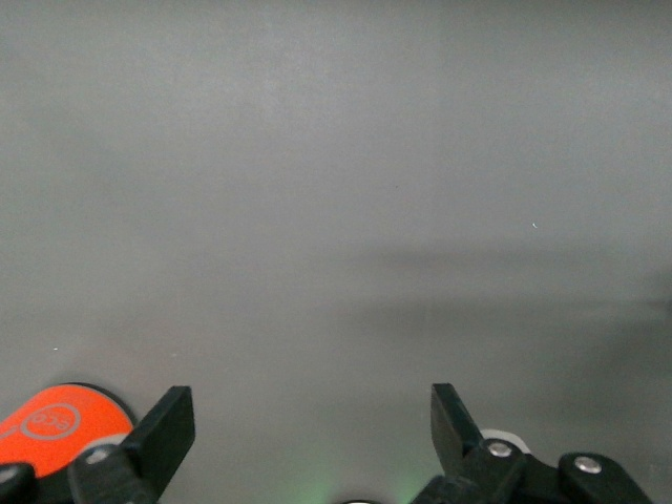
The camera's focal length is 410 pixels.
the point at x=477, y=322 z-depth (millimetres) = 576
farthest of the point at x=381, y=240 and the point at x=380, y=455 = point at x=380, y=455
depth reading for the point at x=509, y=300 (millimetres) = 566
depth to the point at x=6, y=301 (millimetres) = 597
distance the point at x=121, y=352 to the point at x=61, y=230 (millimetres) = 197
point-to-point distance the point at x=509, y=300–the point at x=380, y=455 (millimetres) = 314
